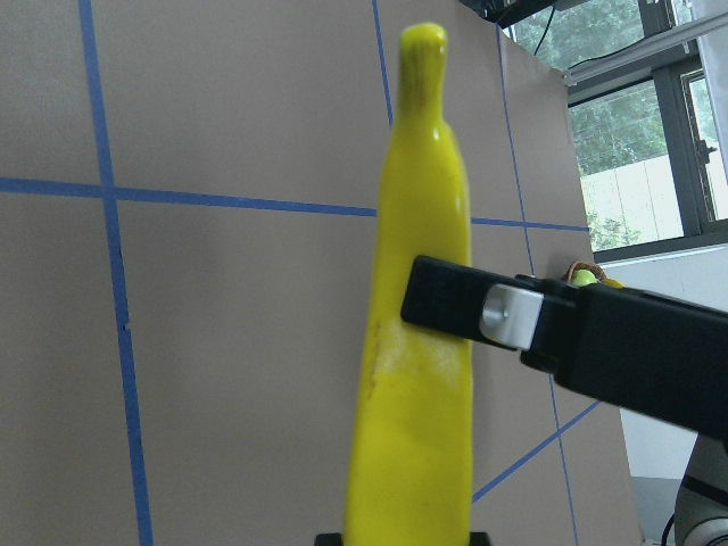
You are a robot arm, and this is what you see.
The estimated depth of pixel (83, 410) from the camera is 0.366 m.
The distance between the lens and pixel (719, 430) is 0.139 m.
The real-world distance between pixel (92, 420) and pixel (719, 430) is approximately 0.371 m.
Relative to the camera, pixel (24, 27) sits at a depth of 0.372 m.
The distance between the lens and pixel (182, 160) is 0.455 m.
